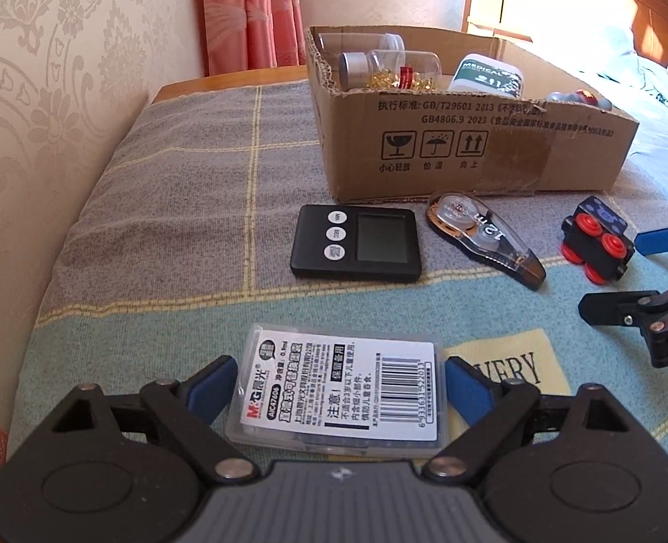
Question: How far away from the viewer does the refill case at <338, 394> sit?
(a) 14.0 centimeters
(b) 23.5 centimeters
(c) 39.7 centimeters
Answer: a

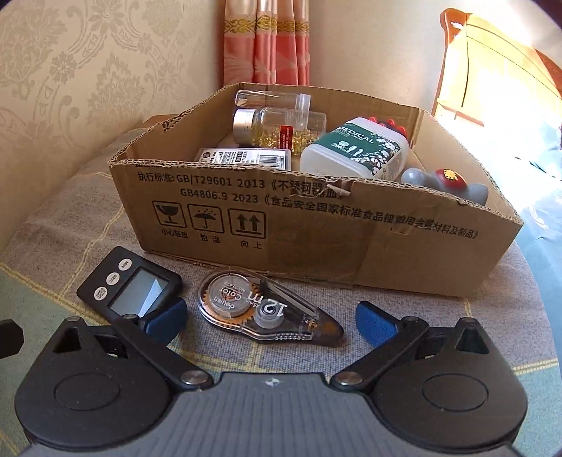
Question: How far away from the viewer does pixel <416, 383> sit?
(a) 1.8 centimeters
(b) 3.0 centimeters
(c) 4.9 centimeters
Answer: c

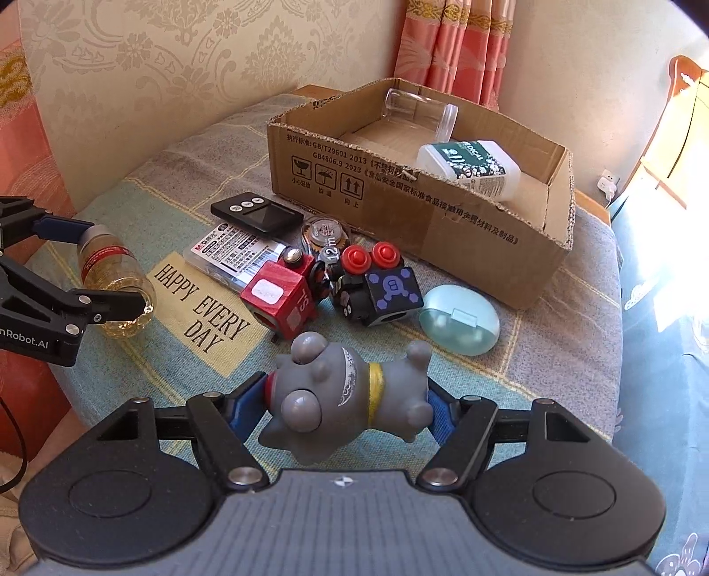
Question: How far away from the viewer does the toy train at <284, 293> sit?
(a) 27.9 centimeters
(b) 17.7 centimeters
(c) 44.1 centimeters
Answer: b

